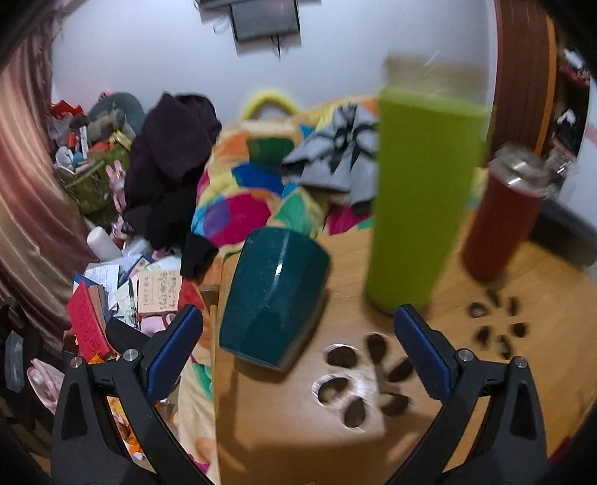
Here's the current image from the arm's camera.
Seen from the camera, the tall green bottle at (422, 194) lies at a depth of 10.0 centimeters.
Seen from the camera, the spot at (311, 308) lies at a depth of 14.9 centimeters.
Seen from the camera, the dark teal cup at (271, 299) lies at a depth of 13.3 centimeters.
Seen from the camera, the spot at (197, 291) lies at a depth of 35.6 centimeters.
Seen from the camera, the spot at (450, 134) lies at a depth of 7.4 centimeters.
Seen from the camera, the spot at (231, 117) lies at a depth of 140.0 centimeters.
